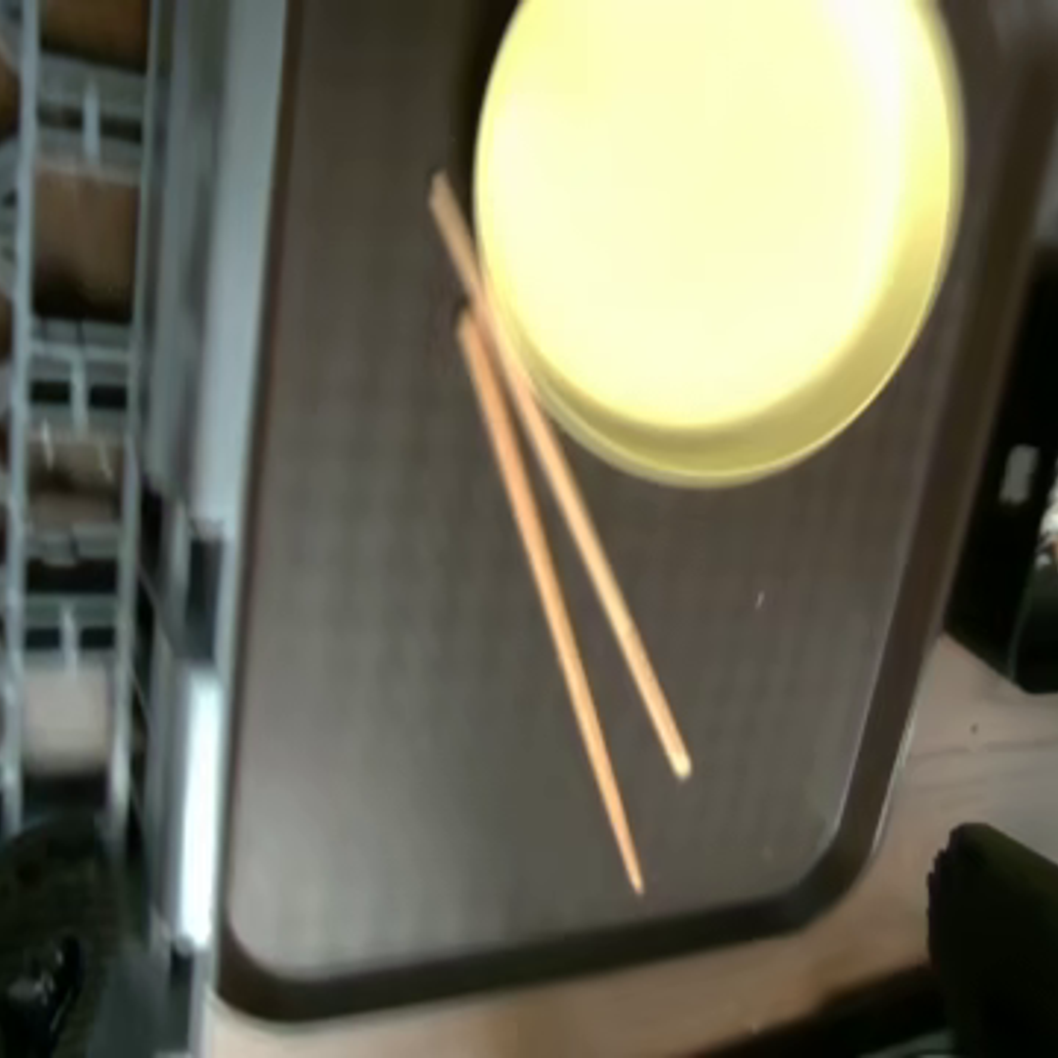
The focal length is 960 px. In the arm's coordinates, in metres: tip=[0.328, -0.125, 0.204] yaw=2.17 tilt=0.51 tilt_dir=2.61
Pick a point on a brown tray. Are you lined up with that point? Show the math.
Brown tray: at (421, 871)
Where the gripper would land: (198, 486)
Gap right in the picture ≈ 0.067 m
Gap up in the picture ≈ -0.148 m
Picture right, in the arm's axes = (cos(yaw), sin(yaw)) = (cos(2.17), sin(2.17)) = (-0.564, 0.826)
Picture up, in the arm's axes = (-sin(yaw), cos(yaw)) = (-0.826, -0.564)
Move = gap right * picture right + gap up * picture up = 0.067 * (-0.564, 0.826) + (-0.148) * (-0.826, -0.564) = (0.084, 0.139) m
Goal = tip + move = (0.328, -0.125) + (0.084, 0.139) = (0.412, 0.014) m
Length of the move = sqrt(0.084^2 + 0.139^2) = 0.162 m
Lined up (within 0.02 m)? 0.162 >= 0.02, so no
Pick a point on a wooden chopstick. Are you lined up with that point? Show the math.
Wooden chopstick: at (442, 201)
Where the gripper would land: (198, 486)
Gap right in the picture ≈ 0.075 m
Gap up in the picture ≈ 0.082 m
Picture right, in the arm's axes = (cos(yaw), sin(yaw)) = (cos(2.17), sin(2.17)) = (-0.564, 0.826)
Picture up, in the arm's axes = (-sin(yaw), cos(yaw)) = (-0.826, -0.564)
Move = gap right * picture right + gap up * picture up = 0.075 * (-0.564, 0.826) + 0.082 * (-0.826, -0.564) = (-0.110, 0.016) m
Goal = tip + move = (0.328, -0.125) + (-0.110, 0.016) = (0.218, -0.109) m
Length of the move = sqrt((-0.110)^2 + 0.016^2) = 0.111 m
Lined up (within 0.02 m)? 0.111 >= 0.02, so no
